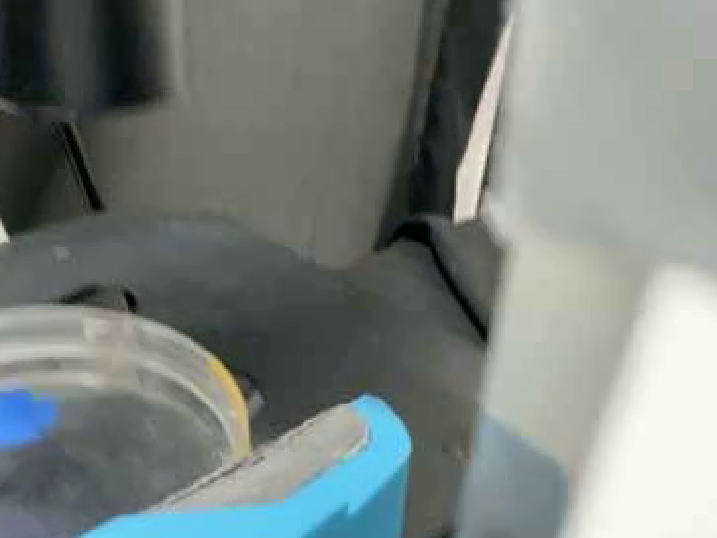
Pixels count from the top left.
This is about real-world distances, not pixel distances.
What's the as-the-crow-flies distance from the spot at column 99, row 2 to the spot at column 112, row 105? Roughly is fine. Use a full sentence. The 3D distance between the spot at column 99, row 2 and the spot at column 112, row 105 comes to 0.02 metres.
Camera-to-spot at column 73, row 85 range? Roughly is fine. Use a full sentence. The spot at column 73, row 85 sits 0.19 metres from the camera.
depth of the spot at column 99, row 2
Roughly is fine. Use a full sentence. In this image, the depth of the spot at column 99, row 2 is roughly 0.19 metres.
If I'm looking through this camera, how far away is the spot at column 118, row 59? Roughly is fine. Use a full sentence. The scene depth at the spot at column 118, row 59 is 0.20 metres.
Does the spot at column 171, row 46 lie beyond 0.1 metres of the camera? yes
